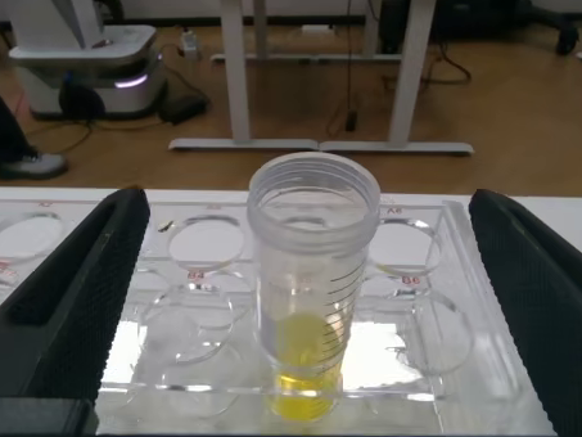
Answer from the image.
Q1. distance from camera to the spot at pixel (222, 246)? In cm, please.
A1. Roughly 25.3 cm.

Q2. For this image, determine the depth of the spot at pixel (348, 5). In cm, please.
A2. The spot at pixel (348, 5) sits about 290.7 cm away.

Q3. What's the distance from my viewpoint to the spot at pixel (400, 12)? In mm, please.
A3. The depth is 2378 mm.

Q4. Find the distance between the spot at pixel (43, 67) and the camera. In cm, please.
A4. It's roughly 171.3 cm from the lens.

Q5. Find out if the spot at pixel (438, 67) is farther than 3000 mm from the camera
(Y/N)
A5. N

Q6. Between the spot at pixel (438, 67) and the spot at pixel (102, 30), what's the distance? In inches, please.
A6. Best guess: 67.5 in.

